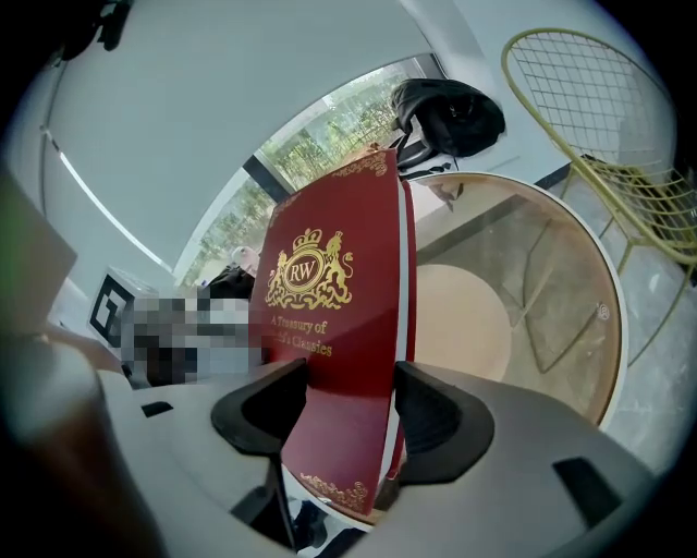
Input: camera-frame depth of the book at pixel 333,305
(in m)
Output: Roughly 0.097 m.
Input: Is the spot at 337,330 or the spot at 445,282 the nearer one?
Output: Looks like the spot at 337,330.
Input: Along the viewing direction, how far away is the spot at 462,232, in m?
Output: Estimated at 0.399 m.
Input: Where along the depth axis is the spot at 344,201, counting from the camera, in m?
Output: Depth: 0.109 m.
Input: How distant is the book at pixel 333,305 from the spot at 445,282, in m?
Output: Estimated: 0.444 m.
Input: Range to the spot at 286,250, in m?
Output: 0.124 m or so.
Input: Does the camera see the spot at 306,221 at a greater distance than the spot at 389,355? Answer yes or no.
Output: Yes.
